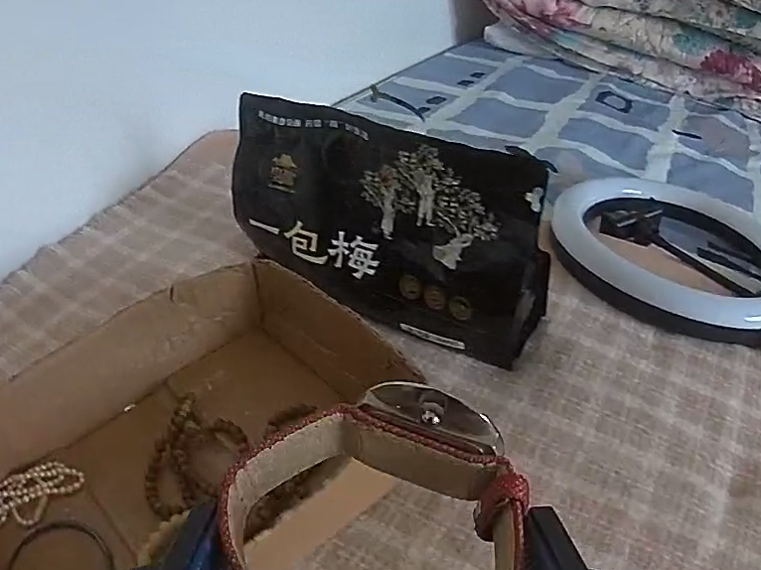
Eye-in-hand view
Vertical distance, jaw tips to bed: 17.0cm
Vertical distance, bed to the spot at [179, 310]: 4.5cm
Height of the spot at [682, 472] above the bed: 0.0cm
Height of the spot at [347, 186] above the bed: 8.9cm
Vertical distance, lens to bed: 28.5cm
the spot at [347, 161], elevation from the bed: 10.7cm
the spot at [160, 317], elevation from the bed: 4.7cm
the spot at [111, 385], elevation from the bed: 2.4cm
